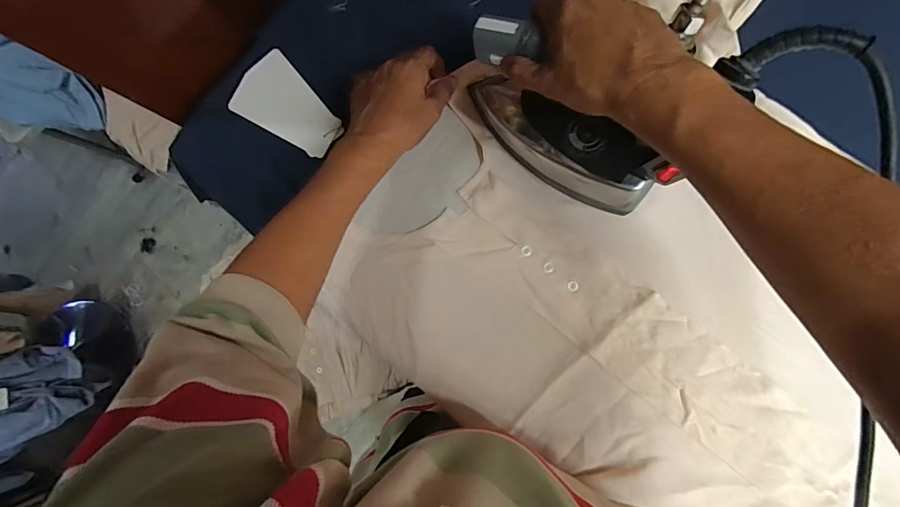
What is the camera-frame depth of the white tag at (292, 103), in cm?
43.2
